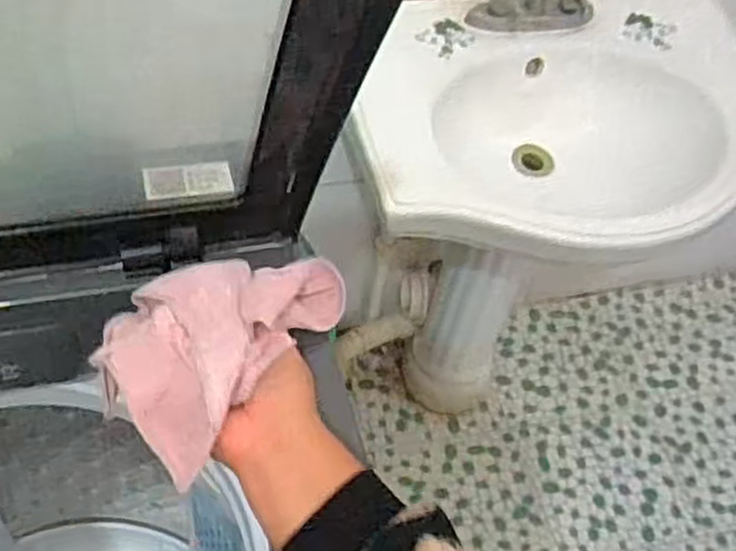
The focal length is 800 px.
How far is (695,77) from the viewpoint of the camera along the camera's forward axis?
1.162 meters

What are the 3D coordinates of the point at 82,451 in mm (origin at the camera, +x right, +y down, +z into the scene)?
(-337, 208, 902)

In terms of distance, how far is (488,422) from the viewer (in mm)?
1642

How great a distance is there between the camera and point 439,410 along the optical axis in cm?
163.3

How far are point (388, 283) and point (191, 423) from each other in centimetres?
117.0

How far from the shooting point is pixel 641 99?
3.911 feet

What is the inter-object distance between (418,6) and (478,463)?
2.821ft

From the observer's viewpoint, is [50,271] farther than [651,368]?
No

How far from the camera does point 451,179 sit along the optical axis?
102.8cm

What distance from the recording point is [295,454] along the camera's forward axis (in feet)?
1.414

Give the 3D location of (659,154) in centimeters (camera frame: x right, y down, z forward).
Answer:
(39.0, -15.5, 116.1)

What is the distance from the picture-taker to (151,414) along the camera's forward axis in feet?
1.496

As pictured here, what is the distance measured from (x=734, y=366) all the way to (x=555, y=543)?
64.3 cm

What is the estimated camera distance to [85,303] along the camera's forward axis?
59.7cm

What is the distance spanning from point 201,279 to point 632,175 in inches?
31.83

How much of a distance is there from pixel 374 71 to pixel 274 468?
727 millimetres

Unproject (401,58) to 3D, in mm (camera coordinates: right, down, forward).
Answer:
(38, -269, 1082)

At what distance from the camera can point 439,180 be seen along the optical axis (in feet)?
3.331

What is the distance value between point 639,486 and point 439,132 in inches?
35.58

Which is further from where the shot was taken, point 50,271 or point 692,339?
point 692,339
